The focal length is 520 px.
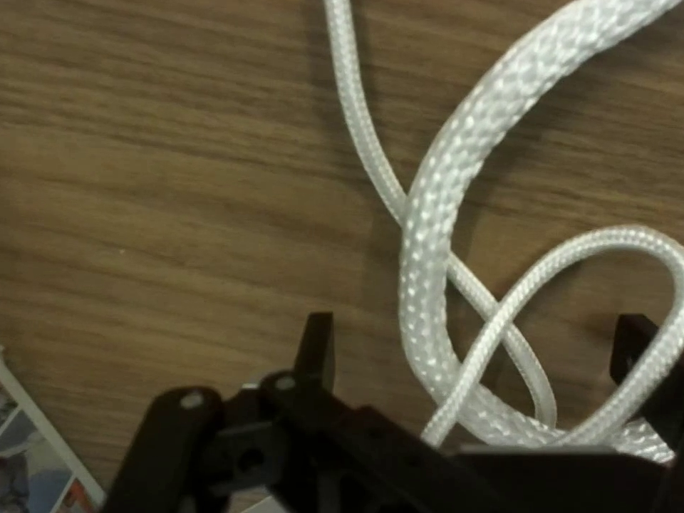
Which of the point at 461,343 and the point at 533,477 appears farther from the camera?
the point at 461,343

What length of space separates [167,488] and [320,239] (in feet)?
0.288

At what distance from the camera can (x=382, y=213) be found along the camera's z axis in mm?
154

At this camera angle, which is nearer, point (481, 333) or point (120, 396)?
point (481, 333)

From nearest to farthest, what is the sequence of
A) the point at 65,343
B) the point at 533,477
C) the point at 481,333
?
the point at 533,477, the point at 481,333, the point at 65,343

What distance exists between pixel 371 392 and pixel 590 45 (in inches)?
4.85

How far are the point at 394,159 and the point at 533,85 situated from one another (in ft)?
0.138

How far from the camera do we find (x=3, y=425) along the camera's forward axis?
0.582 ft

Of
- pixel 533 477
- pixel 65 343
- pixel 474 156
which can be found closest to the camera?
pixel 533 477

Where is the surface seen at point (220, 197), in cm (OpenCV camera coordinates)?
(-3.6, -1.8, 15.8)

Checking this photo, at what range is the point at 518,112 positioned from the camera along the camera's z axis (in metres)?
0.126

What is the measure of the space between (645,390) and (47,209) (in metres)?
0.180

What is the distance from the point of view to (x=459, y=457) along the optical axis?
0.094 m

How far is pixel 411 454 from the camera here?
0.280 feet

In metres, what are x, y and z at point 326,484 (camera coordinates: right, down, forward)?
(-0.003, 0.042, 0.096)

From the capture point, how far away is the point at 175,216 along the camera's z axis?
0.162 m

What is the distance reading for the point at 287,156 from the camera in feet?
0.495

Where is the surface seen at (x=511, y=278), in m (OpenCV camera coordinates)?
(0.052, 0.007, 0.158)

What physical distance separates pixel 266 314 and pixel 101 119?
0.074m

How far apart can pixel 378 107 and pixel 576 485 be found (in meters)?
0.102

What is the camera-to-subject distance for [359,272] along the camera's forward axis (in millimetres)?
162

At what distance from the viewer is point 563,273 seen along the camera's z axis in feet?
0.509
